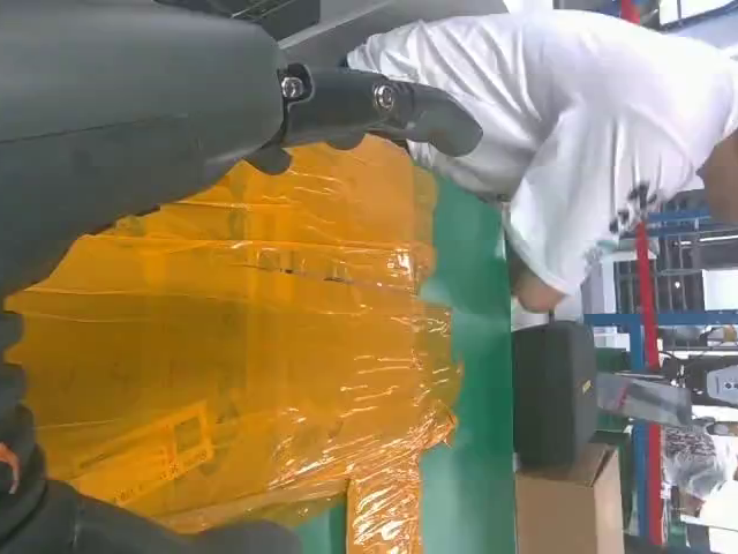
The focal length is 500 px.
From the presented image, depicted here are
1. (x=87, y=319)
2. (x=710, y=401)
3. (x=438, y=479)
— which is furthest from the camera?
(x=710, y=401)

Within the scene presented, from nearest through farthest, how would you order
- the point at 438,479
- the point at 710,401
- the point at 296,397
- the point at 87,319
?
the point at 87,319, the point at 296,397, the point at 438,479, the point at 710,401

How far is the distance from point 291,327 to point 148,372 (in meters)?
0.114

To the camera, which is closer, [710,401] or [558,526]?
[558,526]

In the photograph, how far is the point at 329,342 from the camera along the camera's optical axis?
39.4 centimetres

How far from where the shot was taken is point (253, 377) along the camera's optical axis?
1.051 feet

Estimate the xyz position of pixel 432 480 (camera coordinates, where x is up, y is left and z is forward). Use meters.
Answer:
(-0.228, -0.072, 0.547)

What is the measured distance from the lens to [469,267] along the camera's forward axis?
0.681 metres

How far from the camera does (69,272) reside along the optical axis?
228mm

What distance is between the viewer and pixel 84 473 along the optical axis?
22.8 centimetres

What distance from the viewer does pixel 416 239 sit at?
1.787ft

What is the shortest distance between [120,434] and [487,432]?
1.831ft

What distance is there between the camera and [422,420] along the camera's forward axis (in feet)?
1.728

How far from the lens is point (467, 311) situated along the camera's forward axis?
26.32 inches

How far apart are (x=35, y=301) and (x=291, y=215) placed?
0.182 m

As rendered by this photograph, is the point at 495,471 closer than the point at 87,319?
No

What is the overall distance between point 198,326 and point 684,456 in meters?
3.315

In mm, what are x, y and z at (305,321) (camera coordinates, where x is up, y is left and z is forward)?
(-33, 48, 369)

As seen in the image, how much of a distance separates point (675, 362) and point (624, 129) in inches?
104.80

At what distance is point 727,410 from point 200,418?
3223mm

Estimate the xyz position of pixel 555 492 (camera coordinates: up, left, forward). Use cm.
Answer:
(-33.3, -28.8, 75.4)

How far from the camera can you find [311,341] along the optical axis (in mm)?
374
